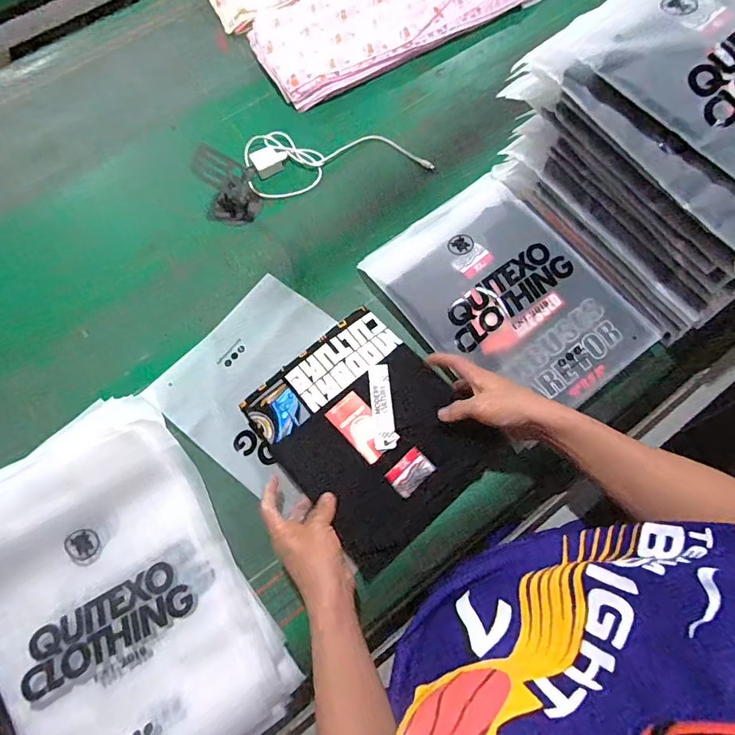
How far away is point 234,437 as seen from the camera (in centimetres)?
63.1

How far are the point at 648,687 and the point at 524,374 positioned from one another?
381mm

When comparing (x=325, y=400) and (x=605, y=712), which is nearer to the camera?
(x=605, y=712)

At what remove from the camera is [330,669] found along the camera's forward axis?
1.406 ft

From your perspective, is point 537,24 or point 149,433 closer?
point 149,433

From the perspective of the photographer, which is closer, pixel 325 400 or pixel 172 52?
pixel 325 400

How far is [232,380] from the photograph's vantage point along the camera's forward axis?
657mm

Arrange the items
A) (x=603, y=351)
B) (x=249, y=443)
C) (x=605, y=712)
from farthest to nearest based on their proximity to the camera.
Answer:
(x=249, y=443)
(x=603, y=351)
(x=605, y=712)

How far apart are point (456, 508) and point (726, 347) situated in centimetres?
42.3

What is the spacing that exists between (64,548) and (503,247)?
666mm

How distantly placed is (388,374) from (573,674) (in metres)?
0.391

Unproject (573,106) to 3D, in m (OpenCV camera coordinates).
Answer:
(0.230, -0.292, 0.485)

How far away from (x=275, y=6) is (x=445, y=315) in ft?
2.421

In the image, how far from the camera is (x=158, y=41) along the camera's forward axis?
943mm

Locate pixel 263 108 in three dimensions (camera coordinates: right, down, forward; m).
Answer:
(-0.187, -0.471, 0.819)

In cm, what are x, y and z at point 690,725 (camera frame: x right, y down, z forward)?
(13.7, 15.1, 19.3)

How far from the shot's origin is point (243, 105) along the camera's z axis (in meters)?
0.829

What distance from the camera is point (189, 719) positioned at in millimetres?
515

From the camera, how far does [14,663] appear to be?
0.545m

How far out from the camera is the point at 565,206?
0.602m

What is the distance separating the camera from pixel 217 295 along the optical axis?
0.709 meters

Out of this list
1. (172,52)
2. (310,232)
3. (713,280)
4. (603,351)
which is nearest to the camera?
(713,280)

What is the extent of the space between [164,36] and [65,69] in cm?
22.1
